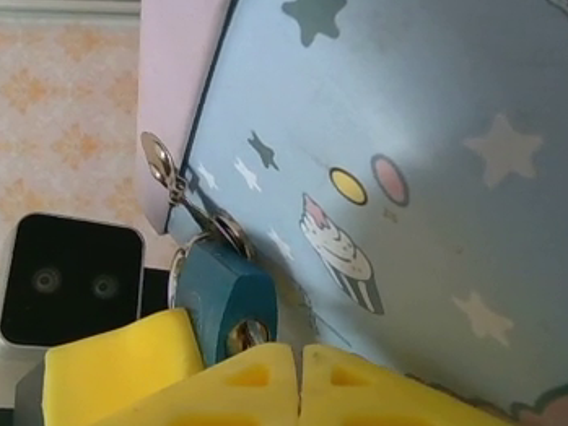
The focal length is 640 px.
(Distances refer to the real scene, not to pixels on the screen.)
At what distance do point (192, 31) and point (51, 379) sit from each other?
0.074 metres

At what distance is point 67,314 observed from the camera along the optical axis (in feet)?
0.655

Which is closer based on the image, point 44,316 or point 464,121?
point 464,121

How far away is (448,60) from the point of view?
0.222 feet

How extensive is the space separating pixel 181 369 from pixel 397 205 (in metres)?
0.061

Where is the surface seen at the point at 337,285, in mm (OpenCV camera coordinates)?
(8, 11, 100)

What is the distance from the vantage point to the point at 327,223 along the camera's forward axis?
9.2 cm

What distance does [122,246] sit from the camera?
0.706 ft

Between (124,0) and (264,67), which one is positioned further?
(124,0)

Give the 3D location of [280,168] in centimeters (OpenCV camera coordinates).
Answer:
(0.0, -0.7, 9.4)

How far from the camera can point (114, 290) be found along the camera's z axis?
0.686ft

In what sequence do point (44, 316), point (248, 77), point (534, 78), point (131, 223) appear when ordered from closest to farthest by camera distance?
point (534, 78)
point (248, 77)
point (44, 316)
point (131, 223)

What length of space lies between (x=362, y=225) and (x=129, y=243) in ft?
0.477

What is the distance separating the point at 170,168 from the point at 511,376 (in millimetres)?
73

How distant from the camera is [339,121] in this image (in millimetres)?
77

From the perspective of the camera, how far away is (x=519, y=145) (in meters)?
0.066

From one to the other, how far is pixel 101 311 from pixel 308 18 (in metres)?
0.154

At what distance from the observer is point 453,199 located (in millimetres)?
72

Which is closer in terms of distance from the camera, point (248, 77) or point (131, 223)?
point (248, 77)

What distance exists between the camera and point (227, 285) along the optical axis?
116mm

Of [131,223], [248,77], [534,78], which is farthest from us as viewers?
[131,223]

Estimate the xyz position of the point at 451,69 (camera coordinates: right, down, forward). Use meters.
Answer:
(0.018, -0.016, 0.068)
